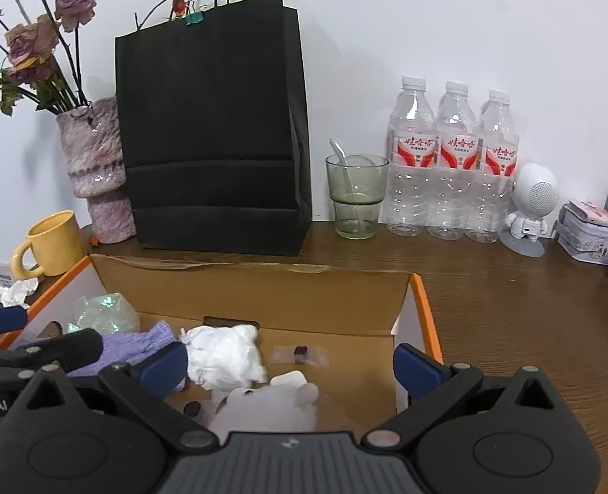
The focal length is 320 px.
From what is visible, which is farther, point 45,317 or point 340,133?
point 340,133

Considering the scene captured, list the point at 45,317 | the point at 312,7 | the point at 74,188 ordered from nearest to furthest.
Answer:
the point at 45,317, the point at 312,7, the point at 74,188

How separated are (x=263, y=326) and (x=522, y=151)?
460 millimetres

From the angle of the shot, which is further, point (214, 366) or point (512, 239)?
point (512, 239)

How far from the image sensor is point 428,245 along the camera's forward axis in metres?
0.430

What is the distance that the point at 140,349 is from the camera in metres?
0.215

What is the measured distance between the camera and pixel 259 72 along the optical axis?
1.023ft

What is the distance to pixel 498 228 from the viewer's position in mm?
429

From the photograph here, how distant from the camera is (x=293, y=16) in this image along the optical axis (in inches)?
12.93

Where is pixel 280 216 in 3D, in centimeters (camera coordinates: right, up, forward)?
(-2.9, 3.7, 39.1)

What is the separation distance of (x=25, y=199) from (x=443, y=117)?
0.958 meters

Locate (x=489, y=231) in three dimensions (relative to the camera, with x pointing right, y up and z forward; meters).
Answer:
(0.286, 0.029, 0.432)

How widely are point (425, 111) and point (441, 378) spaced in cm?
38.0

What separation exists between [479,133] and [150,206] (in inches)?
18.66

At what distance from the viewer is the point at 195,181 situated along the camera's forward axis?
0.392m

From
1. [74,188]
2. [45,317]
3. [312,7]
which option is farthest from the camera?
[74,188]

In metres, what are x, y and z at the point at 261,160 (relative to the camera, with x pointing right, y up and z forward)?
(-0.048, 0.101, 0.361)

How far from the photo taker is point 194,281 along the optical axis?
11.01 inches

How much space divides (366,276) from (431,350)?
0.090 meters

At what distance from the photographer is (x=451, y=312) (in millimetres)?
303

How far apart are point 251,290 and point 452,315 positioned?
204 millimetres

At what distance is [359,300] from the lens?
0.261m

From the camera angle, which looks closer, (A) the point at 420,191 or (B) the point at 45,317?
(B) the point at 45,317
